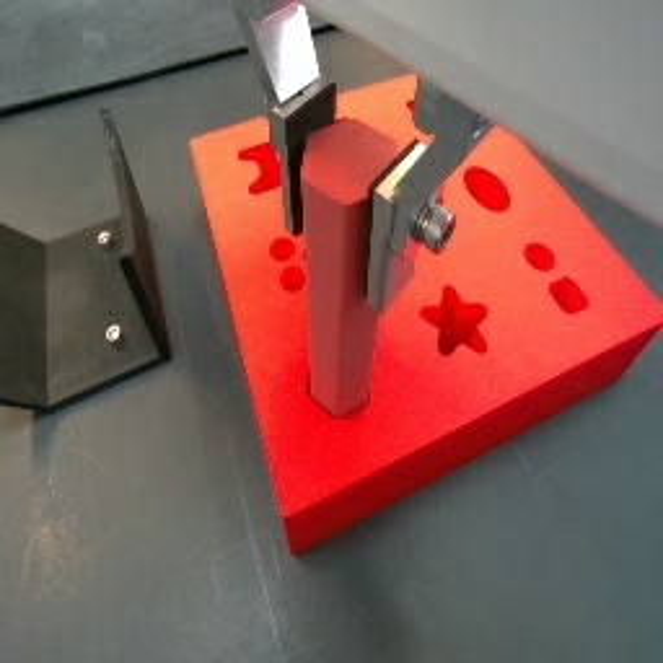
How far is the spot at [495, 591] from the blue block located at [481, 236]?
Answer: blue block not found
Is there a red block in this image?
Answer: yes
